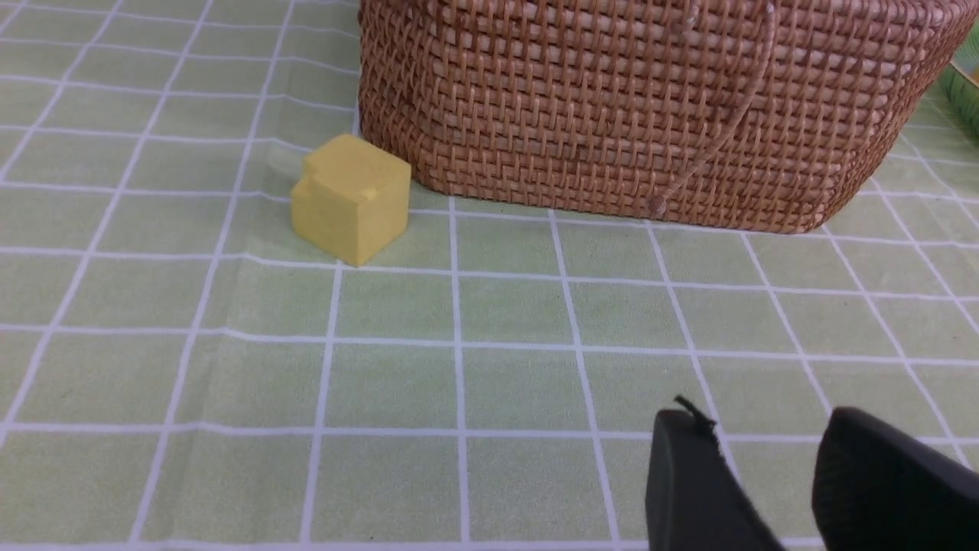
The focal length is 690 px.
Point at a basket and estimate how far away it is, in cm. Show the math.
Pixel: (691, 112)
Opposite edges: (361, 116), (909, 116)
Span in pixels = 909 − 361 = 548 px
Real span ≈ 25.5 cm
Distance from the camera = focal length × real span / span in pixels = 690 × 25.5 / 548 = 32.1 cm
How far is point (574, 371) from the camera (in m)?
0.265
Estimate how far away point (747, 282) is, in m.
0.317
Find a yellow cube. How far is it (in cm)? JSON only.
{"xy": [352, 188], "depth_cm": 26.7}
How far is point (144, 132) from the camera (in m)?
0.328
